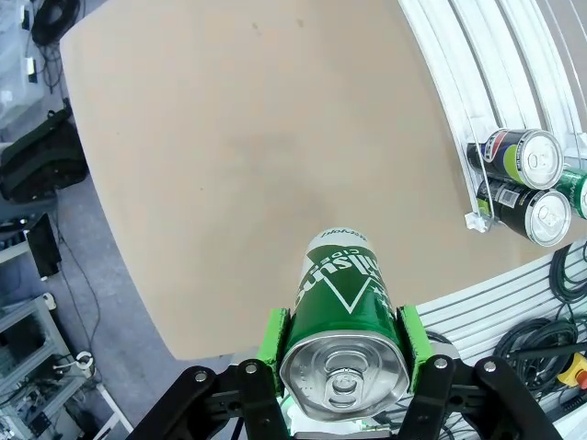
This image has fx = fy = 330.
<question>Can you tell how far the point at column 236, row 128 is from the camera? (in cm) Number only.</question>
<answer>41</answer>
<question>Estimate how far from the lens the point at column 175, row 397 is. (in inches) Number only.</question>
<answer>4</answer>
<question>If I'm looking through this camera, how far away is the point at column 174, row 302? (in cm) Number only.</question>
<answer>49</answer>
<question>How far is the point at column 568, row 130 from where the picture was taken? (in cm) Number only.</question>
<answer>34</answer>
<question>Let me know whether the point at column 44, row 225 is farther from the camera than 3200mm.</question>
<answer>no</answer>
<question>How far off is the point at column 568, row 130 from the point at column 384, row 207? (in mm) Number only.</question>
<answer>302</answer>
